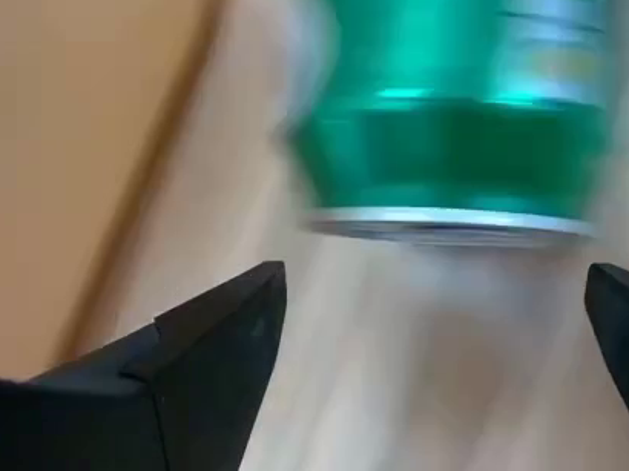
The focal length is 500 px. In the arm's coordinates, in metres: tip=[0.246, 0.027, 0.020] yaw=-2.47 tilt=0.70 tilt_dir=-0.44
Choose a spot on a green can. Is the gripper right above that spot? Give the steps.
Green can: at (451, 123)
Going straight down, the gripper lands at: (459, 294)
Offset right in the image ≈ 0.013 m
Offset up in the image ≈ 0.021 m
Image right, in the arm's axes = (cos(yaw), sin(yaw)) = (cos(-2.47), sin(-2.47)) = (-0.783, -0.622)
Image up, in the arm's axes = (-sin(yaw), cos(yaw)) = (0.622, -0.783)
Move = offset right * image right + offset up * image up = 0.013 * (-0.783, -0.622) + 0.021 * (0.622, -0.783) = (0.003, -0.025) m
Target = tip + move = (0.246, 0.027) + (0.003, -0.025) = (0.249, 0.002) m
Length of the move = sqrt(0.003^2 + (-0.025)^2) = 0.025 m
Lined up (within 0.02 m)? 0.025 >= 0.02, so no
